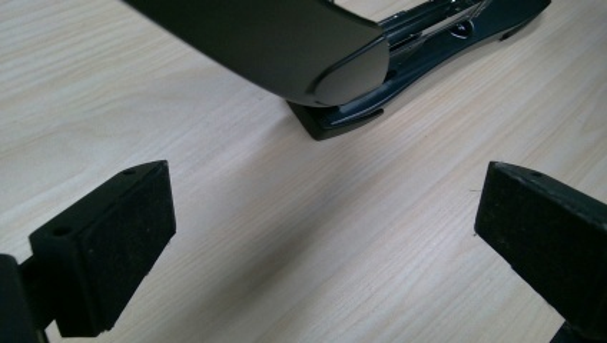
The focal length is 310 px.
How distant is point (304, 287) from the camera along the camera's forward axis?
16.0 centimetres

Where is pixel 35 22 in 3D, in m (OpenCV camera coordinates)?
(-0.161, -0.090, 0.186)

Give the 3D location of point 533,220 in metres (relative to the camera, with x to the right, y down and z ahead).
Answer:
(0.056, 0.012, 0.075)

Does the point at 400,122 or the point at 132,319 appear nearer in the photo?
the point at 132,319

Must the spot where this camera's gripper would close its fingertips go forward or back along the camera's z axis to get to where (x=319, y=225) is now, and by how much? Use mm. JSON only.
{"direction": "forward", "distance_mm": 60}

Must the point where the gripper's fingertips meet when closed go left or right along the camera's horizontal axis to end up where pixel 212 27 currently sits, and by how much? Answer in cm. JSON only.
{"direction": "left", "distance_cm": 3.0}

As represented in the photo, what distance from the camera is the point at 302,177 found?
0.593 feet

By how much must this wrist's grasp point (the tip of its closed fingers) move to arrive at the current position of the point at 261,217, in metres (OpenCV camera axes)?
(-0.033, 0.019, 0.056)

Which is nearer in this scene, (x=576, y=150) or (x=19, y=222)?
(x=19, y=222)

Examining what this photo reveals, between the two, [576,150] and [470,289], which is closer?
[470,289]

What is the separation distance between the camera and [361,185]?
185 mm

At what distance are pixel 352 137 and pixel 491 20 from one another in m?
0.145

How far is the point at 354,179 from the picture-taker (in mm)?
186

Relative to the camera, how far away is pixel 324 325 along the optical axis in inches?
6.13

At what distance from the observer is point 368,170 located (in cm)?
18.9

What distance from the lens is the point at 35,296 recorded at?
5.6 centimetres

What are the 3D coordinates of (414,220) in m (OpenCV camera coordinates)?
(0.067, 0.030, 0.183)

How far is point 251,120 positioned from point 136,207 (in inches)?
4.72

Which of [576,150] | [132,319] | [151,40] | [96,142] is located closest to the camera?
[132,319]

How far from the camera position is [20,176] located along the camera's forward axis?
15.6 centimetres

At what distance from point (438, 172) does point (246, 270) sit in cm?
13.1

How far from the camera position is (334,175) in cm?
18.5

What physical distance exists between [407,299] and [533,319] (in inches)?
3.01

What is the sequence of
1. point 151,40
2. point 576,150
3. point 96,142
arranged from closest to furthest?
point 96,142 → point 151,40 → point 576,150

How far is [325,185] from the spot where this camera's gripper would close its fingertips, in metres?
0.069

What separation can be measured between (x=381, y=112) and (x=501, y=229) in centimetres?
12.5

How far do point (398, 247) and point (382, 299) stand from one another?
1.17 inches
